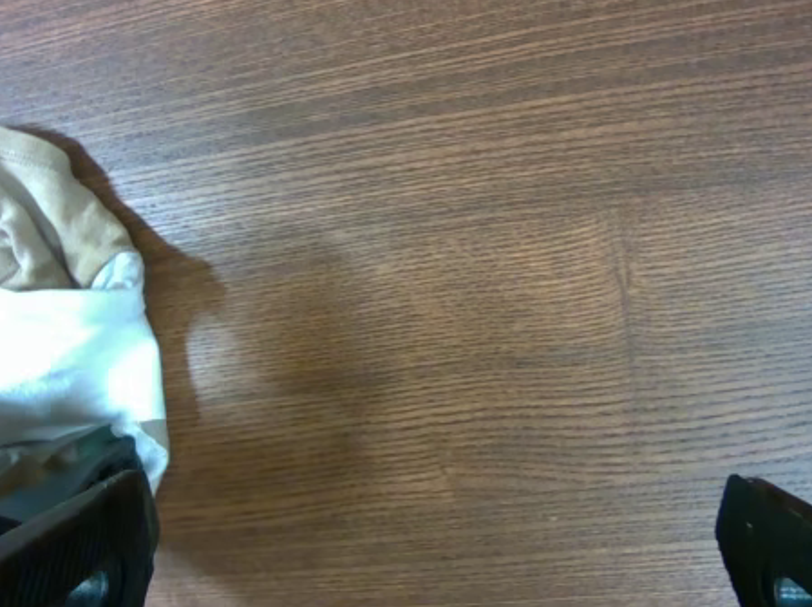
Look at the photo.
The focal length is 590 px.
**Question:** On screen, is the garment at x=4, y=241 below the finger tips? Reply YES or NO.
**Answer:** NO

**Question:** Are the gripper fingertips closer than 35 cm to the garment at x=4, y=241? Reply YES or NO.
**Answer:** YES

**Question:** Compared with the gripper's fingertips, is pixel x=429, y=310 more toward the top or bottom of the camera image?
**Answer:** top

